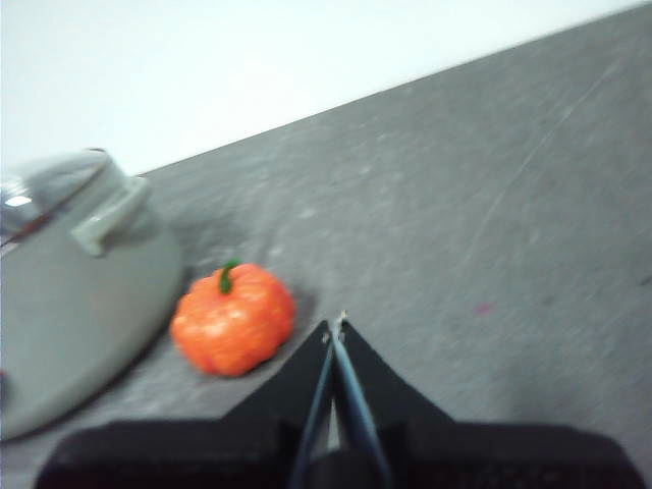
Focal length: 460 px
1. After a horizontal flip of this photo, the gripper would be on which side of the orange pumpkin: left or right? Format: JSON
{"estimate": "left"}
2. From the camera's view, which side of the gripper, left or right, is opposite the side the orange pumpkin is on? Format: JSON
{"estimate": "right"}
